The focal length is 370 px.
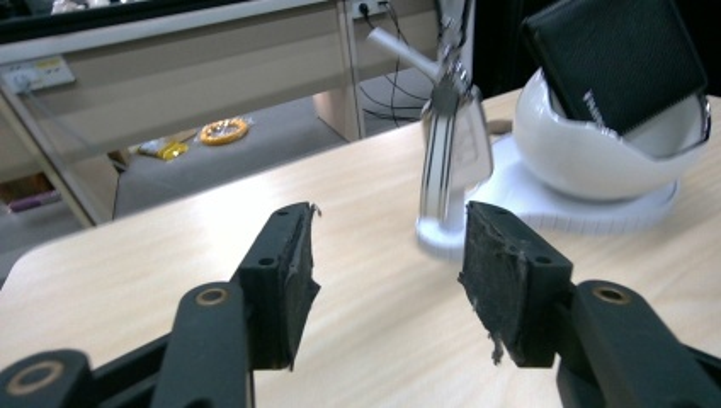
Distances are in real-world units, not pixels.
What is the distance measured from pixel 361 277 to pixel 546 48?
0.222 meters

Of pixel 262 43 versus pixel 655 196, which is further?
pixel 262 43

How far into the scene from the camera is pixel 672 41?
0.270 metres

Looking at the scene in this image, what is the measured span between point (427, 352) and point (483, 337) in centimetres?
3.8

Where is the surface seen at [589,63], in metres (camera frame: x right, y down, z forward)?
(0.171, -0.105, 0.273)

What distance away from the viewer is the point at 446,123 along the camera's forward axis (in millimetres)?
247

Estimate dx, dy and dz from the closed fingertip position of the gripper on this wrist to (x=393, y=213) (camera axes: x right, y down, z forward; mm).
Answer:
(22, 1, 239)

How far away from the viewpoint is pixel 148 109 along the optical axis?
1406 millimetres

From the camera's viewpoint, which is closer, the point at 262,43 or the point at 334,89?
the point at 262,43

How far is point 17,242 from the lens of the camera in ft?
5.264

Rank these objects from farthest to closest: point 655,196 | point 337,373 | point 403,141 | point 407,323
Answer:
point 403,141 > point 655,196 > point 407,323 > point 337,373

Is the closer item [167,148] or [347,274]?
[347,274]

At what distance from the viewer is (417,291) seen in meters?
0.272

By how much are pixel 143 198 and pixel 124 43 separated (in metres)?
0.783

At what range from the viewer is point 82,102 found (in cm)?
129.0

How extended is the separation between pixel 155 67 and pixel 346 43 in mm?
771

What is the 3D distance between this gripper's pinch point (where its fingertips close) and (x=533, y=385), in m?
0.161

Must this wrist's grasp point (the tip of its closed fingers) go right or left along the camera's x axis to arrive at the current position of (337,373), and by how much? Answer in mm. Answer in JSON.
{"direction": "left", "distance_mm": 24}

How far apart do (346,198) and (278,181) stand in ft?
0.309

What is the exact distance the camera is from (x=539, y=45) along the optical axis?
0.894 ft

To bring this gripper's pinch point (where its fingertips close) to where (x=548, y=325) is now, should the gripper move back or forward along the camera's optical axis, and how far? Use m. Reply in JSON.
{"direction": "back", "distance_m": 0.039}

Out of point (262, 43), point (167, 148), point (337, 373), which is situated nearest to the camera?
point (337, 373)

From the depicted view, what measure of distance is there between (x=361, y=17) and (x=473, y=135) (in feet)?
5.053

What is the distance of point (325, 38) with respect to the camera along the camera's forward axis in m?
1.597

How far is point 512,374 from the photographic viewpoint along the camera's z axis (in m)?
0.215

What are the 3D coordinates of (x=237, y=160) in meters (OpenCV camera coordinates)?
(-0.674, -0.238, 2.014)

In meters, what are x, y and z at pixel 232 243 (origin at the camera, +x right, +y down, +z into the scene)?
(-0.119, 0.037, 0.342)
